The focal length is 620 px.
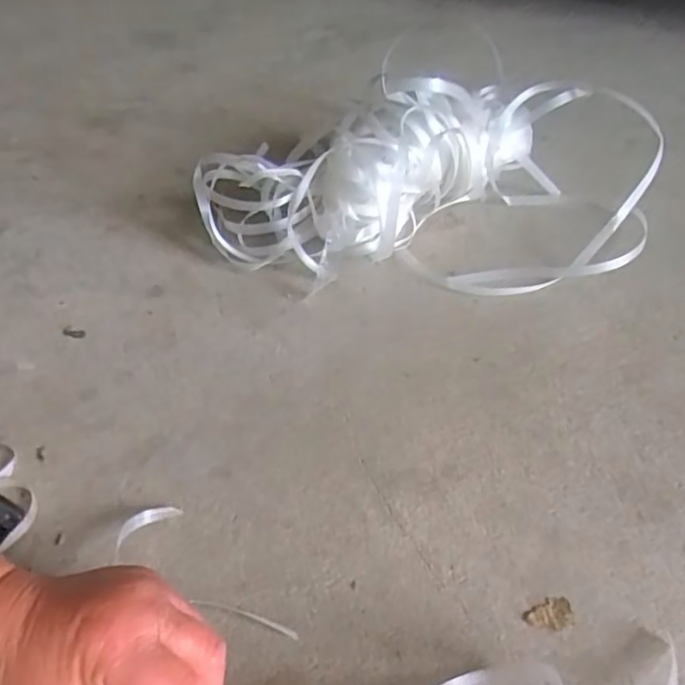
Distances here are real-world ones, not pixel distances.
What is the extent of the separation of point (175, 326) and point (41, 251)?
22.9 centimetres

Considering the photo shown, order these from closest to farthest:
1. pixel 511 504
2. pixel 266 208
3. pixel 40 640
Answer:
pixel 40 640
pixel 511 504
pixel 266 208

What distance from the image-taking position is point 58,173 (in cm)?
84.1

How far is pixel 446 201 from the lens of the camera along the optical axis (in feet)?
2.19

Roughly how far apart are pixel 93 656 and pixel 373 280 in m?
0.43

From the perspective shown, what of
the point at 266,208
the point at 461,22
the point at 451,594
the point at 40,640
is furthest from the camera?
the point at 461,22

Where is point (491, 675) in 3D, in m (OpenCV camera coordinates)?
(0.086, 0.193, 0.360)

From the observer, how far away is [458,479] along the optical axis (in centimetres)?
45.6

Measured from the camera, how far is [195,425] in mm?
512

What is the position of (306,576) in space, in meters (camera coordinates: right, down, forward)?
(-0.024, 0.155, 0.411)

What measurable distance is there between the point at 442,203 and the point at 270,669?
48.0 cm

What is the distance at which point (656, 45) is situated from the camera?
1.07m

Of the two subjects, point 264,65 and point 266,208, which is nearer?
point 266,208

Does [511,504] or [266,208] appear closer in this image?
[511,504]

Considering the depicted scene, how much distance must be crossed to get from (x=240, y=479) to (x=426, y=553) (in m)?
0.15

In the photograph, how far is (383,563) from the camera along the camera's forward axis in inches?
16.28

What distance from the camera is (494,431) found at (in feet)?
1.59

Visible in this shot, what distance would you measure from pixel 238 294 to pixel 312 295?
0.247 ft

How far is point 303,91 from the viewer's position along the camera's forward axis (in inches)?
40.23

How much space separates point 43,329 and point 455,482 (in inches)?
16.98

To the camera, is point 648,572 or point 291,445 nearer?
point 648,572

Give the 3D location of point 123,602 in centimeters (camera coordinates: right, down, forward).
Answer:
(-10.0, 11.8, 28.3)

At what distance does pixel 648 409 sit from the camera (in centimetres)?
49.5
